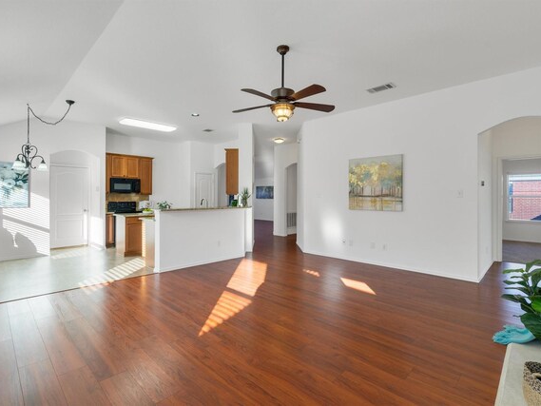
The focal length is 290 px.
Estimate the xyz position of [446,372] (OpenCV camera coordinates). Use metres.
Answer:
(1.33, 1.28, 2.21)

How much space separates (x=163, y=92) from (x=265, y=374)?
433cm

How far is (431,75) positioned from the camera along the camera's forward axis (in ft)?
13.7

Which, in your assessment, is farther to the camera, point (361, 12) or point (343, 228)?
point (343, 228)

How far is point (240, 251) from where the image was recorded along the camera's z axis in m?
6.24

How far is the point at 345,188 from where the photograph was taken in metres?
5.98

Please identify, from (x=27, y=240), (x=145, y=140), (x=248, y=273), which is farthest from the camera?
(x=145, y=140)

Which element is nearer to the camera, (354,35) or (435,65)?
(354,35)

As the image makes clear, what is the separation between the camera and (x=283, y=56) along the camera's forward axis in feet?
11.3

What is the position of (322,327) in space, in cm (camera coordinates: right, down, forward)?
(53, 126, 292)

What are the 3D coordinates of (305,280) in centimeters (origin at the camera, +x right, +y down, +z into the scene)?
(55, 122, 456)

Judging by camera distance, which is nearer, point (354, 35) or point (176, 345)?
point (176, 345)

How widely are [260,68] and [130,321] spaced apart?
135 inches

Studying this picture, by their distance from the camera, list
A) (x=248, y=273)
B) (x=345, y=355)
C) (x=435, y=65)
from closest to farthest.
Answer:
1. (x=345, y=355)
2. (x=435, y=65)
3. (x=248, y=273)

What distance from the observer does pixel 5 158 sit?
5.56 m

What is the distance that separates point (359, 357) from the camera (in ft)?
7.88

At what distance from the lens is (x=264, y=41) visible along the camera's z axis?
10.4 feet

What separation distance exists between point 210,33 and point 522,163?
9827 millimetres

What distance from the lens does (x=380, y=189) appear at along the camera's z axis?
5.44 m

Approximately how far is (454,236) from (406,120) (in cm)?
210

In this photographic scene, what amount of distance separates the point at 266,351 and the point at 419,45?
366 centimetres

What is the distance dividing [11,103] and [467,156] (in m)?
7.06

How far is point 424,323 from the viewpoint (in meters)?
3.03
